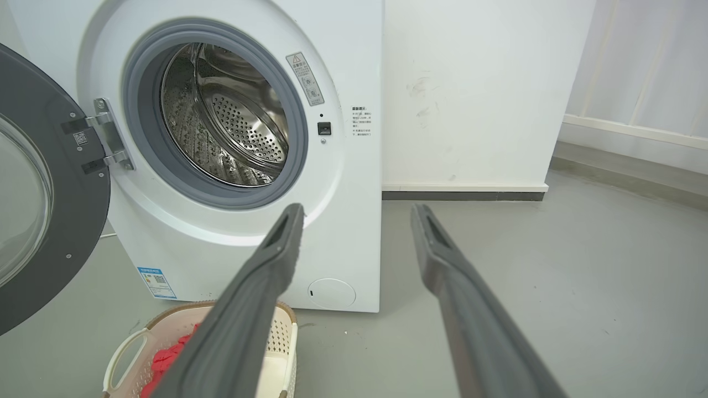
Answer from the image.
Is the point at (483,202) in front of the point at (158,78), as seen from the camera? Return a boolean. false
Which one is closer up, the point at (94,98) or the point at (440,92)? the point at (94,98)
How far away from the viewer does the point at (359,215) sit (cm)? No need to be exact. 52 centimetres
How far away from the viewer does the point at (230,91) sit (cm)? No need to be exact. 81 centimetres
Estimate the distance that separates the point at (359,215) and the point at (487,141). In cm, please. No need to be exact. 74 centimetres
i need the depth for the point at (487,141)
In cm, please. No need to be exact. 102 centimetres
